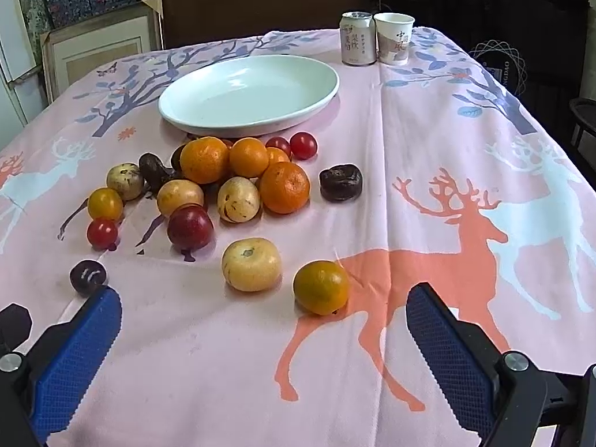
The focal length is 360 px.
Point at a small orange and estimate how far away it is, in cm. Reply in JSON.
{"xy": [284, 188], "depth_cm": 30.6}
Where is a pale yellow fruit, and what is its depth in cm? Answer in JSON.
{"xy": [251, 263], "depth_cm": 24.7}
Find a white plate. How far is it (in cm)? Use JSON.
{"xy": [261, 94], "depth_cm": 52.4}
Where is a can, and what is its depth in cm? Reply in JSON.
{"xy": [357, 29], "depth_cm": 55.3}
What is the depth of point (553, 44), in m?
1.010
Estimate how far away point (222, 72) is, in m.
0.581
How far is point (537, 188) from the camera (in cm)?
28.6
